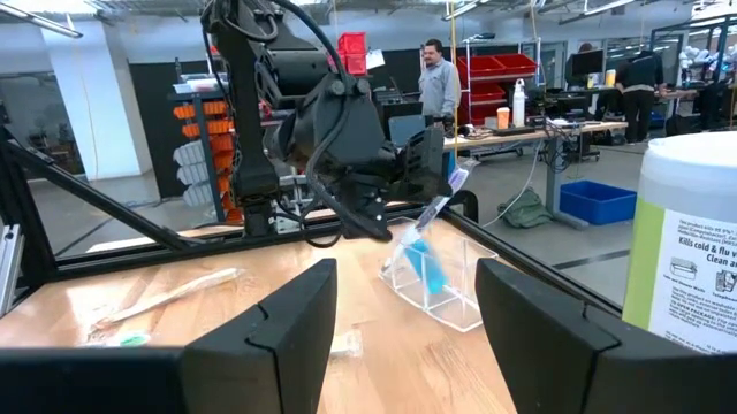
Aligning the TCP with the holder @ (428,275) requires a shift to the right.
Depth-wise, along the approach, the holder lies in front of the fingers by 0.316 m.
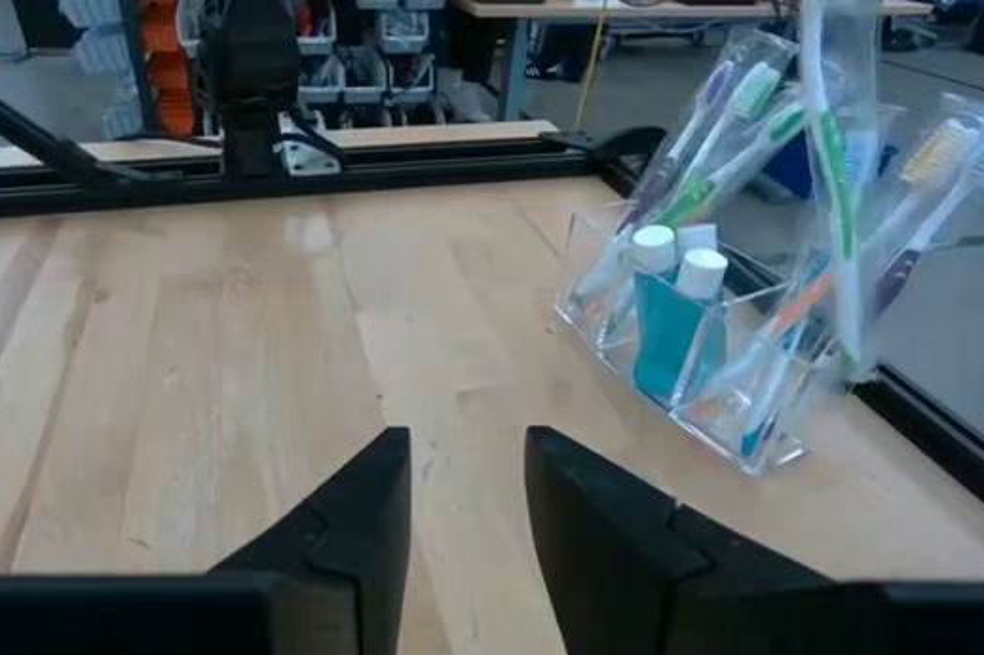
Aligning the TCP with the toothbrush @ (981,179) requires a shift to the right.
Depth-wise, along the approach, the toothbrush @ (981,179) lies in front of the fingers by 0.178 m.
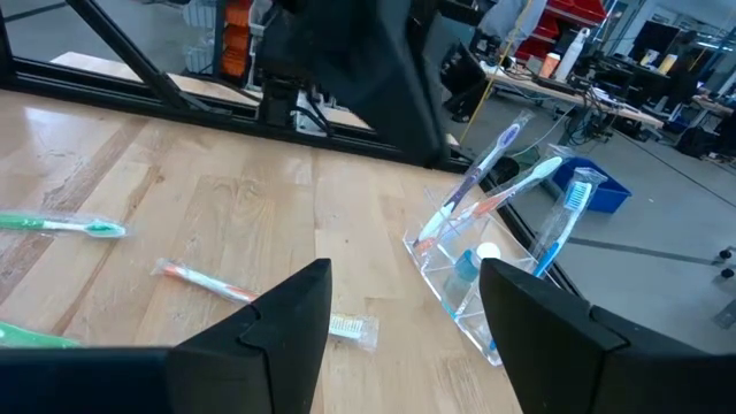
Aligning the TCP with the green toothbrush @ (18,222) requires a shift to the left.
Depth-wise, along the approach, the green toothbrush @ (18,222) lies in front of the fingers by 0.200 m.
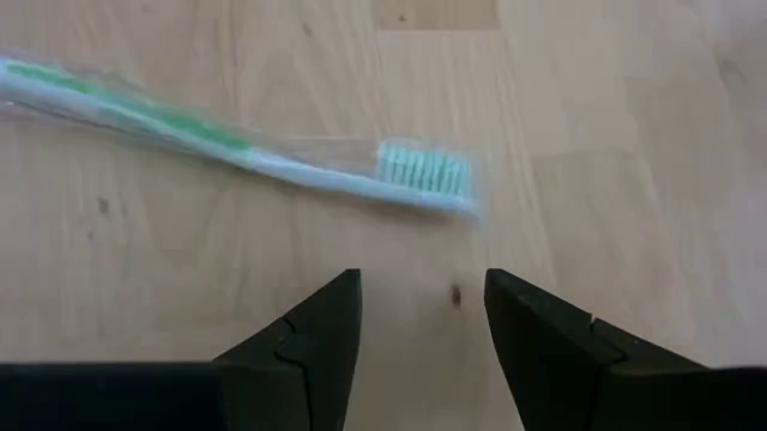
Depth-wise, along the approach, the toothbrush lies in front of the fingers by 0.018 m.
